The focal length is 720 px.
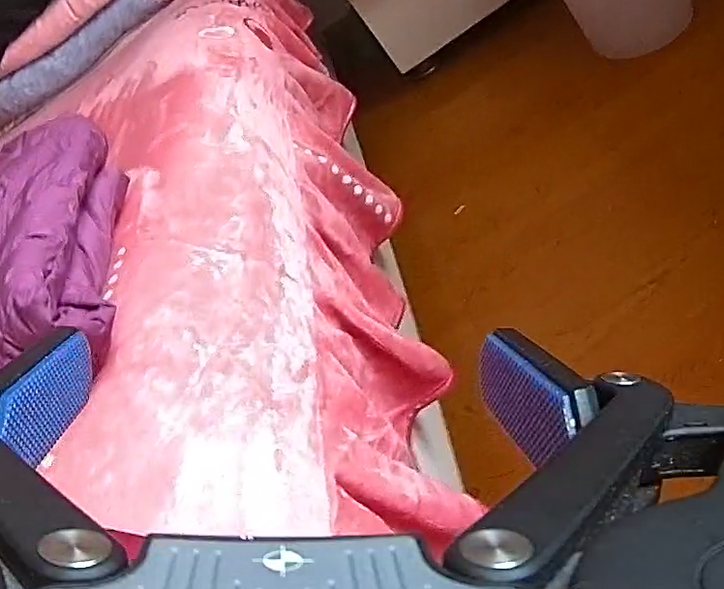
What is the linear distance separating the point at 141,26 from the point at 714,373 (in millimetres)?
931

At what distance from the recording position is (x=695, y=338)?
2.207 feet

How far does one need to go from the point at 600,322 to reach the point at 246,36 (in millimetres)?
488

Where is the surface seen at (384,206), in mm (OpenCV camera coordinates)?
(20, -75, 616)

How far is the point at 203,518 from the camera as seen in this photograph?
0.798 feet

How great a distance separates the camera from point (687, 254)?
2.434 ft

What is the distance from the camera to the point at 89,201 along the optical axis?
14.32 inches

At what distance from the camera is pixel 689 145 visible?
831mm

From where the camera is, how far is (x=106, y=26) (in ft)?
3.346

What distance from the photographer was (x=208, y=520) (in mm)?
243

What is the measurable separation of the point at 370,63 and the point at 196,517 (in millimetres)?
1235

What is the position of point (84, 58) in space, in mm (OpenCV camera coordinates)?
(-441, -366, 1035)

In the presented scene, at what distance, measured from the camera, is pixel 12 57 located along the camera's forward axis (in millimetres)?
1023
